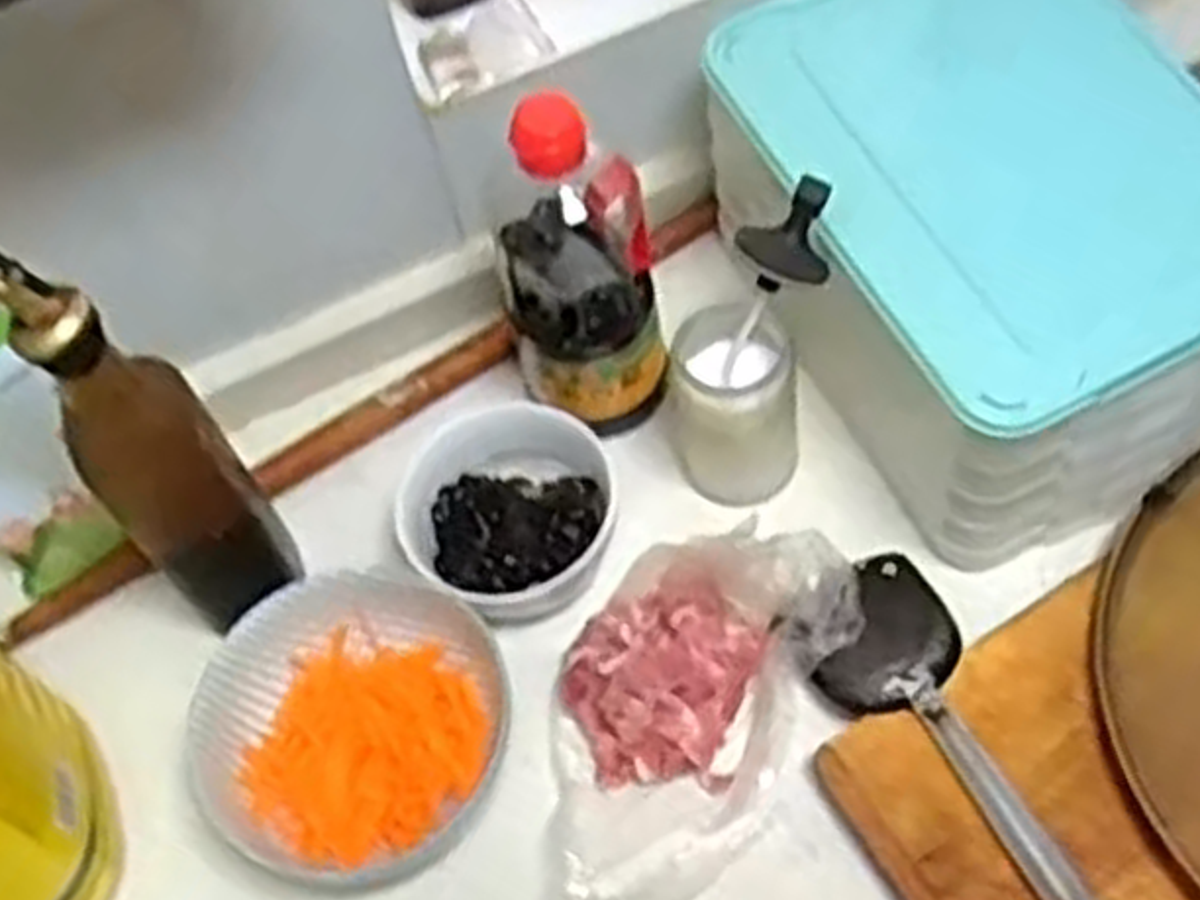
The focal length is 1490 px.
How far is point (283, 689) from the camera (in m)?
0.704
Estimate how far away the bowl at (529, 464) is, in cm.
79.5
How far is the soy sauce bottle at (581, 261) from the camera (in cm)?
76.9
